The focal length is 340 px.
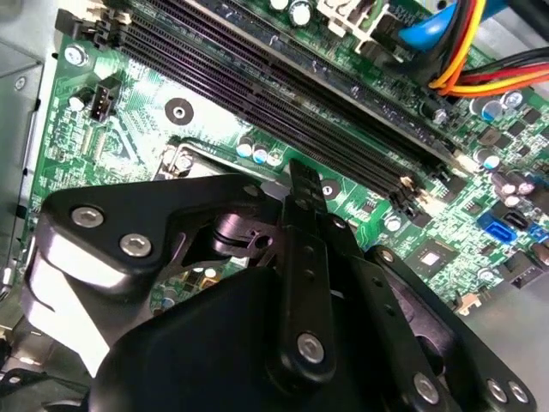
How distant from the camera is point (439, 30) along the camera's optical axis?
0.305 feet

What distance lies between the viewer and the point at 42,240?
0.068 meters

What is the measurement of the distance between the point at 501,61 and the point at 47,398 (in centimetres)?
22.6

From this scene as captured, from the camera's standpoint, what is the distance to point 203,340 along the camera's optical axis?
63 mm

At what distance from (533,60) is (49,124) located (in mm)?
177

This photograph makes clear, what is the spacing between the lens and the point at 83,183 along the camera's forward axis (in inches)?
6.43

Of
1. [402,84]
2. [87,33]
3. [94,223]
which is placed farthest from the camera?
[402,84]

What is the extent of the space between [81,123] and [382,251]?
13.6 centimetres

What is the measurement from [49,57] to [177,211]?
4.29 inches

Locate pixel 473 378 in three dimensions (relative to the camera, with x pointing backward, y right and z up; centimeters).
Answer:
(-8.3, 4.9, -4.3)

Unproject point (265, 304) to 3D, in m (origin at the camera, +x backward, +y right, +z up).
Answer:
(-0.078, -0.002, -0.023)

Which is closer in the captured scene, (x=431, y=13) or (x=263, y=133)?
(x=431, y=13)

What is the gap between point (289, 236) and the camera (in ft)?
0.319

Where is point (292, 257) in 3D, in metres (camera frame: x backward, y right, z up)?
(-0.089, 0.005, -0.014)

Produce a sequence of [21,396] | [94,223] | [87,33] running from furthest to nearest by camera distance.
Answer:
[21,396], [87,33], [94,223]

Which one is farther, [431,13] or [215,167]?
[215,167]

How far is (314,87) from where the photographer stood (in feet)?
0.427

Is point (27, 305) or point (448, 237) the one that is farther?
point (448, 237)

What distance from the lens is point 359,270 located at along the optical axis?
97mm

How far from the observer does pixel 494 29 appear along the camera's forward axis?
12.9 centimetres

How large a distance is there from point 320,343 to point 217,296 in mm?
24

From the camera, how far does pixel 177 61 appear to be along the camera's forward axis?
0.127 m

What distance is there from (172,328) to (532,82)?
0.366ft
